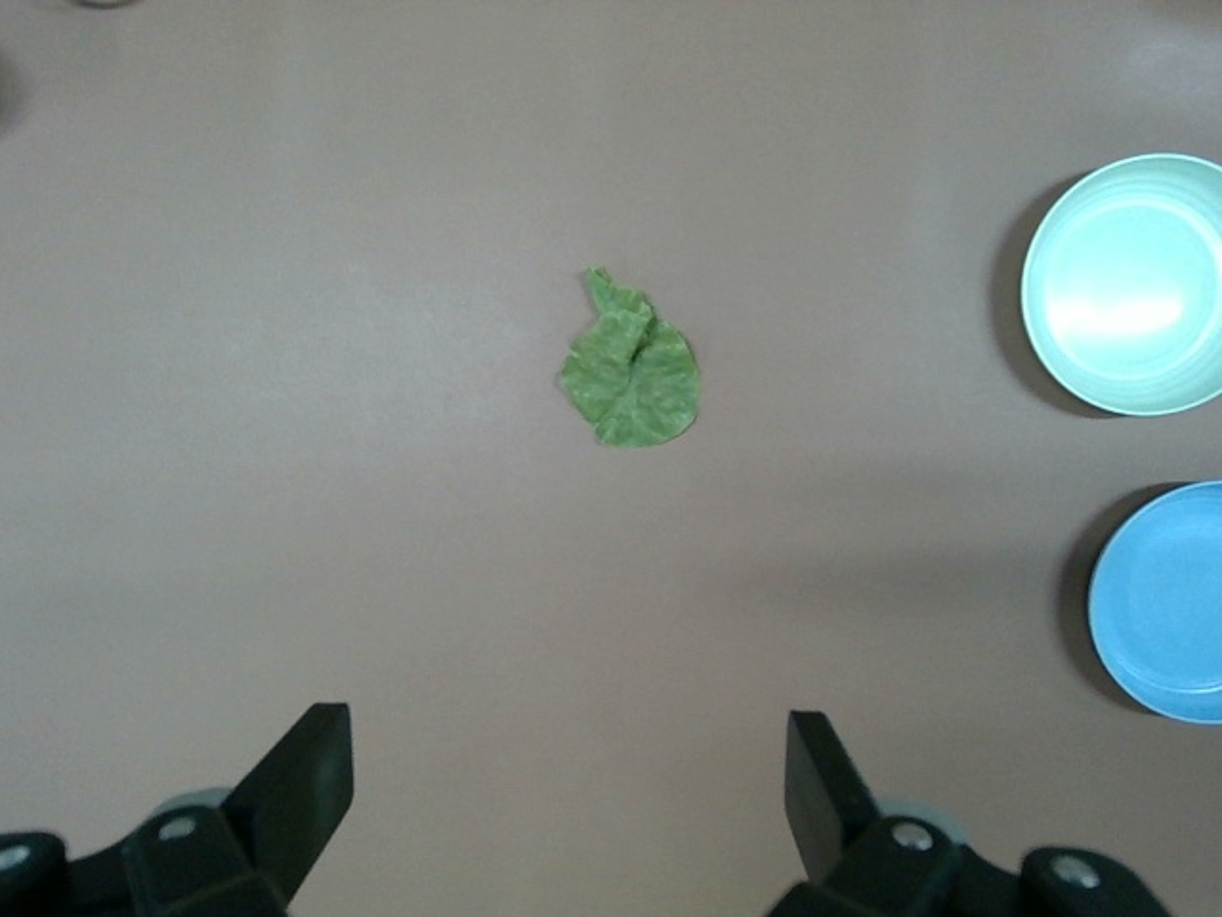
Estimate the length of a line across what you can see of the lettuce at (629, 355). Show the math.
Actual size ≈ 10.0 cm
Endpoints: (571, 398), (670, 326)
Apparent size = √((670 − 571)² + (398 − 326)²) = 122 px
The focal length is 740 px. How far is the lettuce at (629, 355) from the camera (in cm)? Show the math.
Depth = focal length × actual size ÷ apparent size = 740 × 10.0 ÷ 122 = 60.7 cm
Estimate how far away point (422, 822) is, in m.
0.652
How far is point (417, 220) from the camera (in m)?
0.607
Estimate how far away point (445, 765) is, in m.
0.647
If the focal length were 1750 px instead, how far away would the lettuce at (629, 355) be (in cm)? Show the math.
Depth = focal length × actual size ÷ apparent size = 1750 × 10.0 ÷ 122 = 143.4 cm
